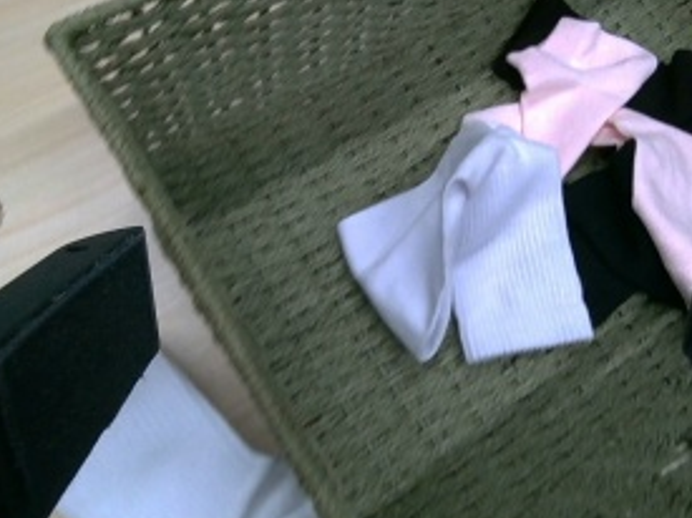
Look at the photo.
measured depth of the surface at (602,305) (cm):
29
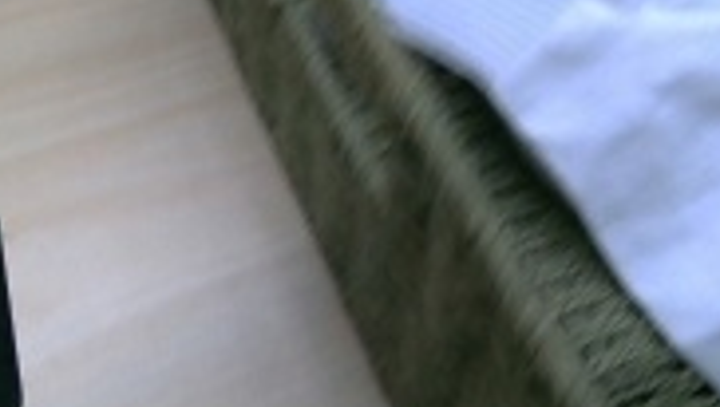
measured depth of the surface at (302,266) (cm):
26
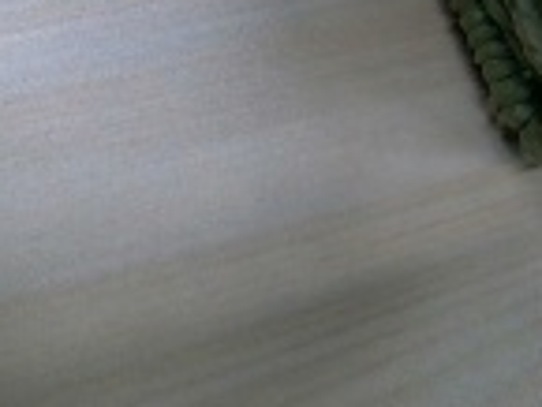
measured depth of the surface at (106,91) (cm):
13
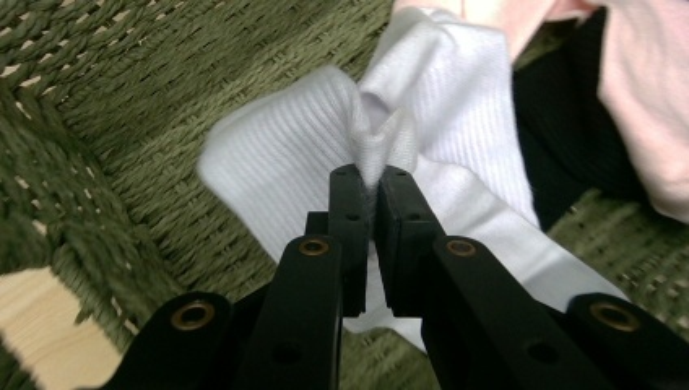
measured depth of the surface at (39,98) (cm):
16
